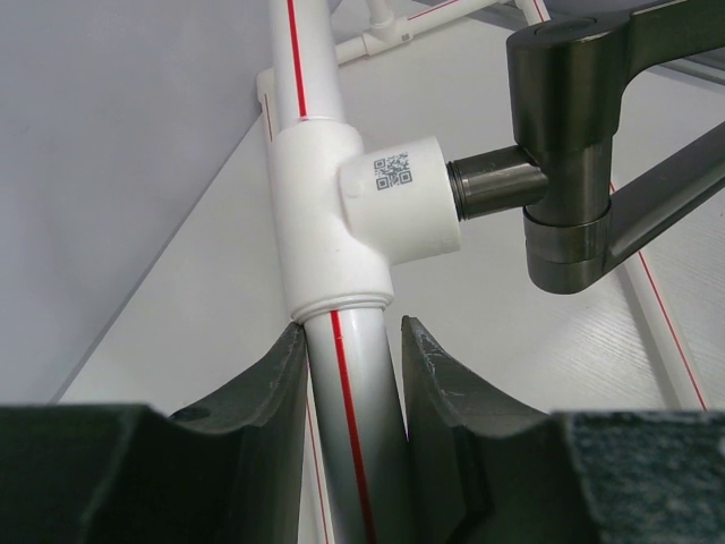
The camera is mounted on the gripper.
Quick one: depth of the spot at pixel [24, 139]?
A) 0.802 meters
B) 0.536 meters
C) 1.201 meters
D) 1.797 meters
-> B
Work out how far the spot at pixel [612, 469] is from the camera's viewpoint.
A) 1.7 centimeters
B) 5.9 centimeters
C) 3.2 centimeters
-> C
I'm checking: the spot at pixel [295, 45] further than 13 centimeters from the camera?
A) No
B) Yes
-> B
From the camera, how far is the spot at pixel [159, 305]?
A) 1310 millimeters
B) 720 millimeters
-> B
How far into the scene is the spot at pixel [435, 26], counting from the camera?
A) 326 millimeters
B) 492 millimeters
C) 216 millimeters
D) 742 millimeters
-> D
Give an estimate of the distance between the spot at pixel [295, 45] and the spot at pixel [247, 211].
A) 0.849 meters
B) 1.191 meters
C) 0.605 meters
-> C
